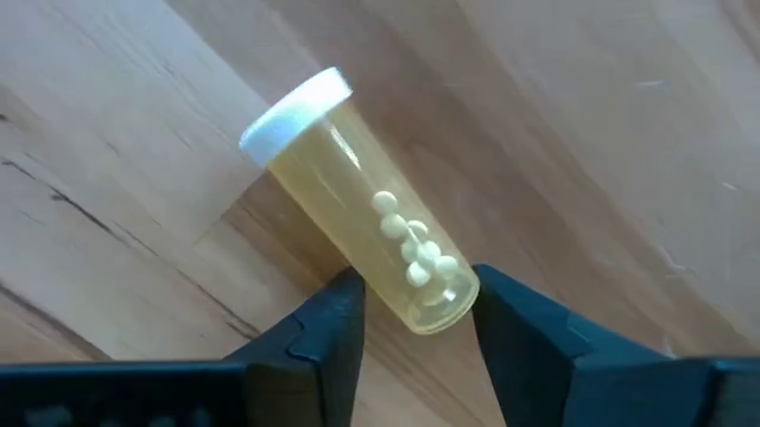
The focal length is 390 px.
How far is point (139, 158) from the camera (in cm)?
10.2
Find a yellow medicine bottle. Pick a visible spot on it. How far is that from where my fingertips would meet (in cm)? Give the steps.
Where the fingertips would meet: pixel (425, 279), depth: about 10.9 cm
Yellow medicine bottle: pixel (355, 203), depth: about 8.9 cm
Forward = object depth - fingertip depth = 8.9 - 10.9 = -2.0 cm
Right of the fingertips: about -1.8 cm
Down from the fingertips: about -2.1 cm
Total distance = sqrt(forward^2 + right^2 + down^2) = sqrt((-2.0)^2 + (-1.8)^2 + (-2.1)^2) = 3.4 cm
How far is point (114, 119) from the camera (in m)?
0.10
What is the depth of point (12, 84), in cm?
9.6
